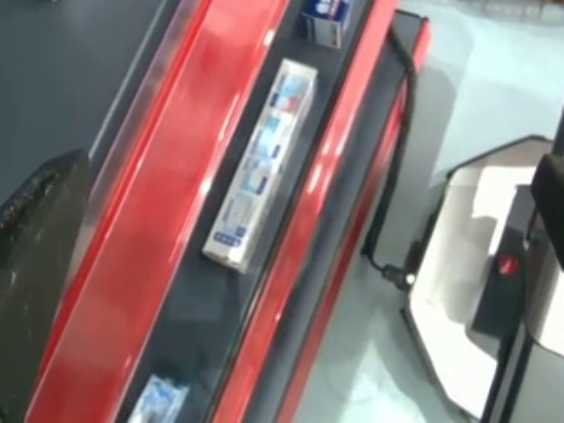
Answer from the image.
the red shelf lip at <216, 125> depth (from camera) (centimetres)	22
the spot at <2, 84> depth (from camera) (centimetres)	20
the spot at <483, 259> depth (from camera) (centimetres)	83
the spot at <401, 155> depth (from camera) (centimetres)	107
the spot at <417, 32> depth (from camera) (centimetres)	106
